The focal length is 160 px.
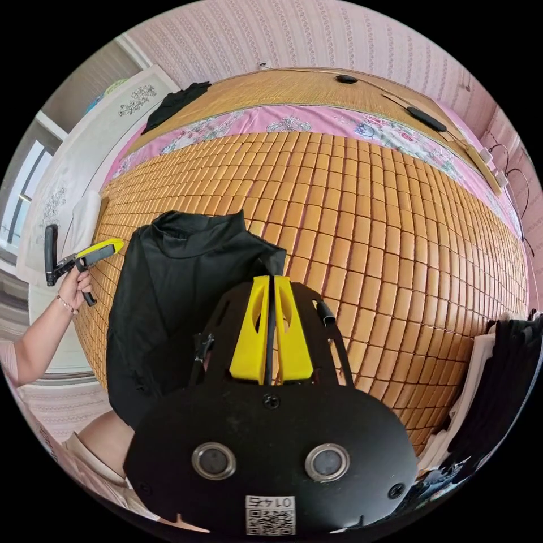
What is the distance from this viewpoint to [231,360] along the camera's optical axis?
2.40 inches

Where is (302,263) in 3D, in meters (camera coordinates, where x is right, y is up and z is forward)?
(0.033, 0.016, 0.177)

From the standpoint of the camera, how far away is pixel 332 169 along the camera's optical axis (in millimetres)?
192

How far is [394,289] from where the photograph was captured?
0.148m

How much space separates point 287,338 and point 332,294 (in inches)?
4.31

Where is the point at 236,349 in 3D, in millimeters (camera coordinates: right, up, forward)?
(-16, -32, 66)

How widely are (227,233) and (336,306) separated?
0.159 m

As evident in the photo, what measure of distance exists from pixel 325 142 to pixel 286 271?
0.781ft

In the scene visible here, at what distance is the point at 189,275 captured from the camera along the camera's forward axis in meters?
0.205

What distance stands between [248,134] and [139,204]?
0.316 metres

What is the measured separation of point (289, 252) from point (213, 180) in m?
0.193

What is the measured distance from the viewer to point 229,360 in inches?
2.40

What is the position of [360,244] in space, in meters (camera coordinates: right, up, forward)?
(0.102, 0.038, 0.166)

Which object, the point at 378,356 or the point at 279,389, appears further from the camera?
the point at 378,356

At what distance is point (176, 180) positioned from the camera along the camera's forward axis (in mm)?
269

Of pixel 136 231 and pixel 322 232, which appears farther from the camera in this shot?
pixel 136 231

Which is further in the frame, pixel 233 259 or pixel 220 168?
pixel 220 168

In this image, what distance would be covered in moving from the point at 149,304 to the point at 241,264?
184mm

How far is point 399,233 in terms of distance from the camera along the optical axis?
156 millimetres

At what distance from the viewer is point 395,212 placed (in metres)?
0.161

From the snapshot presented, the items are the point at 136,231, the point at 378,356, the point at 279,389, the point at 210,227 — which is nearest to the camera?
the point at 279,389

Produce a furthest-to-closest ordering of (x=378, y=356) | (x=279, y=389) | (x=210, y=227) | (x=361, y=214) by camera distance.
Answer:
(x=210, y=227)
(x=361, y=214)
(x=378, y=356)
(x=279, y=389)

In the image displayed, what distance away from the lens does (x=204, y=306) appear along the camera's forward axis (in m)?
0.191
